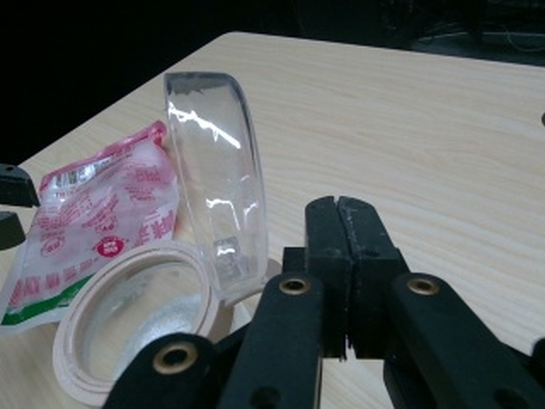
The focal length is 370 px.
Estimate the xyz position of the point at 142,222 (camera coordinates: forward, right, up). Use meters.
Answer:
(0.305, -0.103, -0.014)

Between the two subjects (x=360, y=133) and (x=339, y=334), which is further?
(x=360, y=133)

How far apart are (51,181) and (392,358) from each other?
16.15 inches

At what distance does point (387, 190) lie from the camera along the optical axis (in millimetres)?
303

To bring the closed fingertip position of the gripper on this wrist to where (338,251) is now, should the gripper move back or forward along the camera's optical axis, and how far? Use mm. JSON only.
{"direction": "back", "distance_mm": 32}

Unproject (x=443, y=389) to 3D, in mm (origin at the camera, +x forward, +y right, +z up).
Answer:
(49, 24, -25)

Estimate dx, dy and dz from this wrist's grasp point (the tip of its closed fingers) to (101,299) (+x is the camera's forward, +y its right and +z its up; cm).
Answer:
(8.1, -10.3, -4.1)

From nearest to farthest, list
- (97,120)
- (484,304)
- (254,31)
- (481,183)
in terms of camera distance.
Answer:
1. (484,304)
2. (481,183)
3. (97,120)
4. (254,31)

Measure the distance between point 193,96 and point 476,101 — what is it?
1.120ft

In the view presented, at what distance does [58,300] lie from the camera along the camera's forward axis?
0.875 ft

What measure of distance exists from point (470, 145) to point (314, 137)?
0.490 ft

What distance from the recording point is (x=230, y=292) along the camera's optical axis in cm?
16.3

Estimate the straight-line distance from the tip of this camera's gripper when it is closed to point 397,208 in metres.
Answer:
0.193

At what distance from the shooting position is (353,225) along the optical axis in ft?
0.292

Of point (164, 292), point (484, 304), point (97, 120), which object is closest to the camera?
point (164, 292)

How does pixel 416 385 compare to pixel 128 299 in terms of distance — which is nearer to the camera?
pixel 416 385

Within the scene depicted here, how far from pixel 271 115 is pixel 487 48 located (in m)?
1.511

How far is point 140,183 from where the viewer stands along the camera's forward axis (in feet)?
1.126

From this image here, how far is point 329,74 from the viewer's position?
1.520 ft

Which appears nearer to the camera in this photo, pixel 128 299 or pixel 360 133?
pixel 128 299

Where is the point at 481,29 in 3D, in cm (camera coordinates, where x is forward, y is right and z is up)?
(138.0, 82.1, 68.8)

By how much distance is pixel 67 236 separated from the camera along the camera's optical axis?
0.324 metres

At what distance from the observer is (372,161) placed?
1.091ft

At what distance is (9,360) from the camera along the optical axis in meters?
0.292

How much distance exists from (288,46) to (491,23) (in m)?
1.568

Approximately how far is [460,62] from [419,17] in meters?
1.529

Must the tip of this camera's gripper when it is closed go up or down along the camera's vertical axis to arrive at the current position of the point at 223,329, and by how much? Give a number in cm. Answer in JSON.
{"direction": "down", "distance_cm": 4.8}
